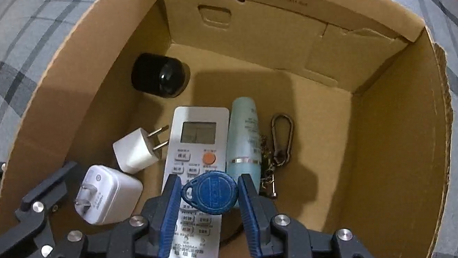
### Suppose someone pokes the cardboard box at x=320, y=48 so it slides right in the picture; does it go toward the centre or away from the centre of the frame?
away from the centre

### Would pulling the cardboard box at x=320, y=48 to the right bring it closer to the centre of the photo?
no

